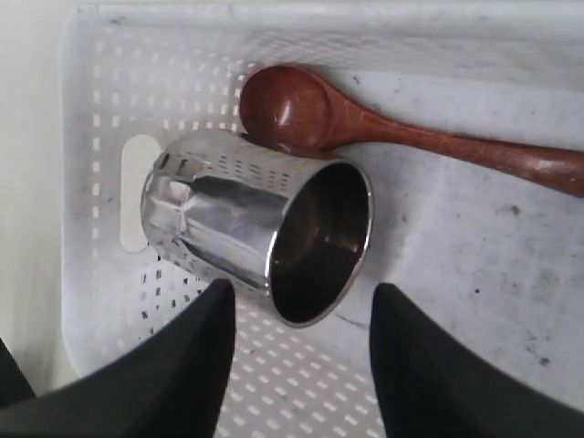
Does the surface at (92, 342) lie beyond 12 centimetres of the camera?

Yes.

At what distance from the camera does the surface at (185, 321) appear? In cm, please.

9.5

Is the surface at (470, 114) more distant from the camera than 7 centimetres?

Yes.

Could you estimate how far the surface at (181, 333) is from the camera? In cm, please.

8.9

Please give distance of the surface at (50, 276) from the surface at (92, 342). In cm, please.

25.3

